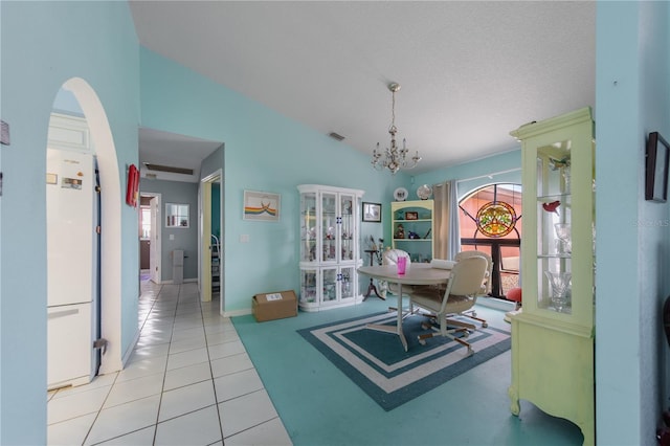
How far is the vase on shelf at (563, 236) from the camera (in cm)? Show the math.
Edges: (561, 222), (563, 253)
Physical size ~ 18.5 cm
Apparent size = sqrt((563 - 561)**2 + (253 - 222)**2) = 31 px
Focal length ~ 250 px
Depth = focal length * physical size / apparent size = 250 * 18.5 / 31 = 149.2 cm
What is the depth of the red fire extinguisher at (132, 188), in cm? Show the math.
Edges: (134, 164), (131, 206)
Physical size ~ 39.5 cm
Apparent size = sqrt((134 - 131)**2 + (206 - 164)**2) = 42 px
Depth = focal length * physical size / apparent size = 250 * 39.5 / 42 = 235.1 cm
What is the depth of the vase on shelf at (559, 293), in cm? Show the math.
Edges: (558, 272), (558, 311)
Physical size ~ 23.6 cm
Apparent size = 311 - 272 = 39 px
Depth = focal length * physical size / apparent size = 250 * 23.6 / 39 = 151.3 cm
